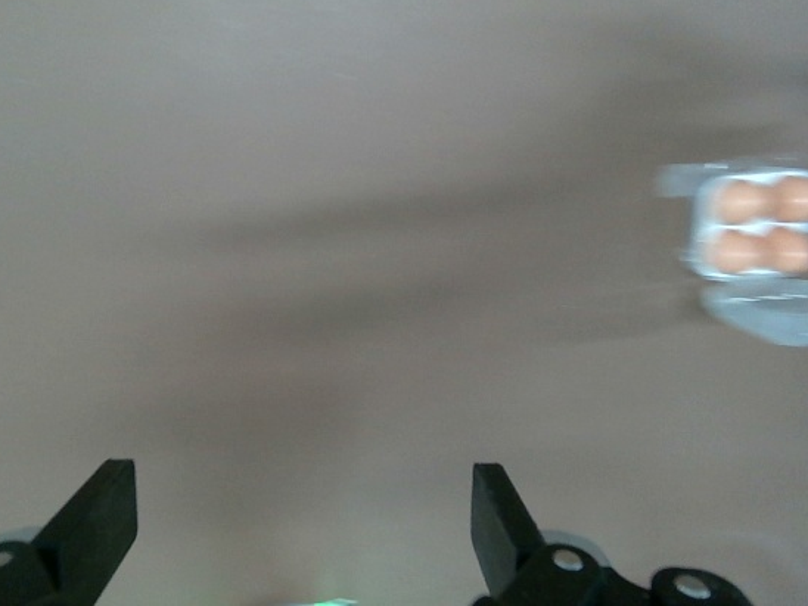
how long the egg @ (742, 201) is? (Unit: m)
approximately 0.054 m

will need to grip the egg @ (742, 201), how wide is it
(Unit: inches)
approximately 1.4 in

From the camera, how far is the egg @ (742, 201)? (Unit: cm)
approximately 49.0 cm

